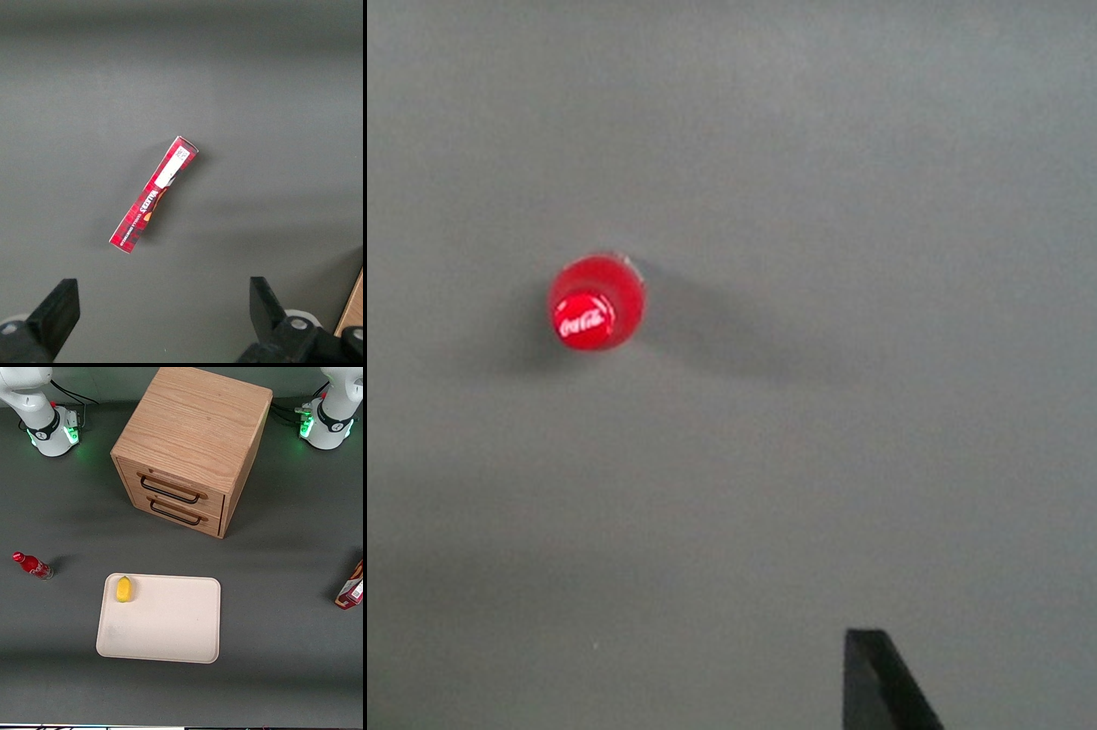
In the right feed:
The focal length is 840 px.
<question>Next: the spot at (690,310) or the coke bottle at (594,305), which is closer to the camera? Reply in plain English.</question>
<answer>Pretty sure it's the coke bottle at (594,305).</answer>
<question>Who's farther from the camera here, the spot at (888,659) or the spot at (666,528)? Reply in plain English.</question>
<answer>The spot at (666,528) lies farther out.</answer>
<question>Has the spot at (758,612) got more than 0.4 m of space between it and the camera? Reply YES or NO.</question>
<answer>YES</answer>
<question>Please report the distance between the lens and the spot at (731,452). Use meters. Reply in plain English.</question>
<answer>Depth: 0.575 m.</answer>
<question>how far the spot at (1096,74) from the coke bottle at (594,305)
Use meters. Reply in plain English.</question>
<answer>Best guess: 0.375 m.</answer>
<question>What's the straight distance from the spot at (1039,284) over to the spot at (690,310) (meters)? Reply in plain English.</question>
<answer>Looks like 0.234 m.</answer>
